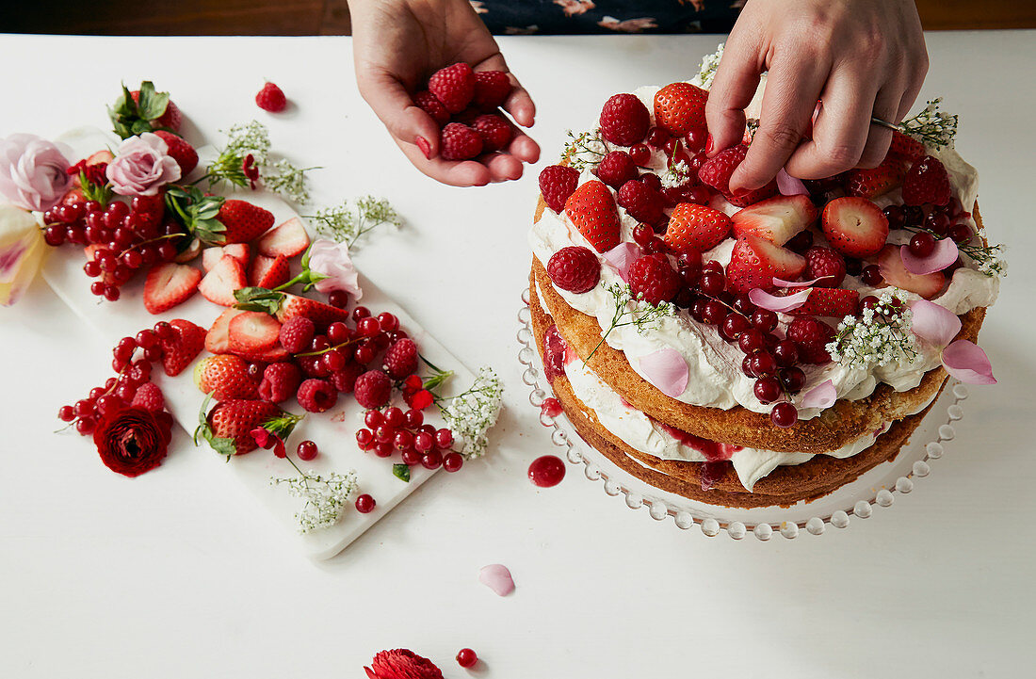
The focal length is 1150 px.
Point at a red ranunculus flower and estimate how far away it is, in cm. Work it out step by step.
Location: (133, 440)
Edges: (97, 451), (172, 426)
Apparent size = √((172 - 97)² + (451 - 426)²) = 79 px
Actual size ≈ 4.0 cm
Depth = focal length × actual size / apparent size = 1150 × 4.0 / 79 = 58.2 cm
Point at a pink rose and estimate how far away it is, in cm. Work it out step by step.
Location: (142, 166)
Edges: (109, 181), (169, 155)
Apparent size = √((169 - 109)² + (181 - 155)²) = 65 px
Actual size ≈ 3.7 cm
Depth = focal length × actual size / apparent size = 1150 × 3.7 / 65 = 65.5 cm
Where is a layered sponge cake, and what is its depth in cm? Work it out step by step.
Location: (753, 301)
Edges: (529, 285), (981, 318)
Apparent size = √((981 - 529)² + (318 - 285)²) = 453 px
Actual size ≈ 20.0 cm
Depth = focal length × actual size / apparent size = 1150 × 20.0 / 453 = 50.8 cm
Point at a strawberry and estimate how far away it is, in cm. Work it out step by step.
Location: (775, 218)
Edges: (731, 225), (817, 212)
Apparent size = √((817 - 731)² + (225 - 212)²) = 87 px
Actual size ≈ 3.8 cm
Depth = focal length × actual size / apparent size = 1150 × 3.8 / 87 = 50.2 cm
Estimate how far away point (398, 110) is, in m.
0.57
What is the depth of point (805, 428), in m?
0.49
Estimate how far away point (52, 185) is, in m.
0.65
